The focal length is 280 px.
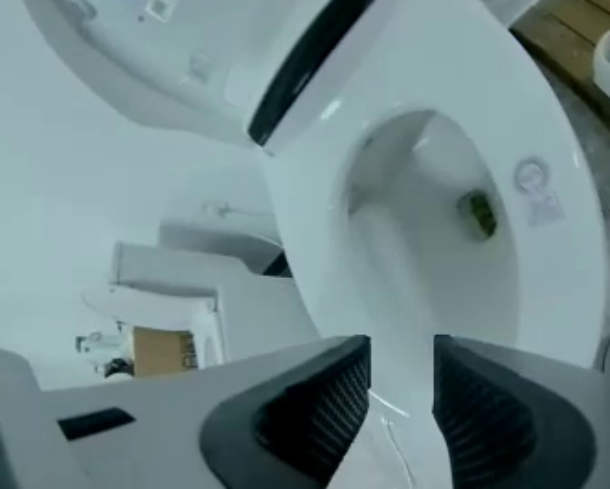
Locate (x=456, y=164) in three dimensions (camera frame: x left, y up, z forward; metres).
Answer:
(-0.252, 0.134, 0.408)

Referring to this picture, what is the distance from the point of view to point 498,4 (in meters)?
0.361

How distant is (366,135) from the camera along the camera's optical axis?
31.4cm

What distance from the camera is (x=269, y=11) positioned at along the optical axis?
319 mm

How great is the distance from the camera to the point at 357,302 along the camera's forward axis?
368 mm

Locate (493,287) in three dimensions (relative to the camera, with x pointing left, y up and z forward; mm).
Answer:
(-286, -79, 369)

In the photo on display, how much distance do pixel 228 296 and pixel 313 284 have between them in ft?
2.097

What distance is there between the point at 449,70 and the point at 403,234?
11.65 inches

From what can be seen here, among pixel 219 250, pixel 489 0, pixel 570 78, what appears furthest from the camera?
pixel 219 250

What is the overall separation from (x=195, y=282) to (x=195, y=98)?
66.1cm

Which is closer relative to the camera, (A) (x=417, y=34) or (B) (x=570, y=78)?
(A) (x=417, y=34)

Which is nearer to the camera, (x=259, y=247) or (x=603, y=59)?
(x=603, y=59)

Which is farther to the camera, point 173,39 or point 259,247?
point 259,247

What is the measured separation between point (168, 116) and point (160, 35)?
0.403ft

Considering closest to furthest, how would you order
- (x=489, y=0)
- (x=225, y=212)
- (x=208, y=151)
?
(x=489, y=0) < (x=208, y=151) < (x=225, y=212)

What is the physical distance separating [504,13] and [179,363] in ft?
5.162

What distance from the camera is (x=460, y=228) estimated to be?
1.483 feet

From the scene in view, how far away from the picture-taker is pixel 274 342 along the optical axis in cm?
96.8

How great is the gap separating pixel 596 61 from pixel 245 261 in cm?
131.3

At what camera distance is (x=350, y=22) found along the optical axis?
0.258 meters

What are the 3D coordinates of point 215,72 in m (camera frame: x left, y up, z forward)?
(0.153, 0.256, 0.397)

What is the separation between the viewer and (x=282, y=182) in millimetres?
437

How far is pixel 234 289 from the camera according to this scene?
3.323 feet
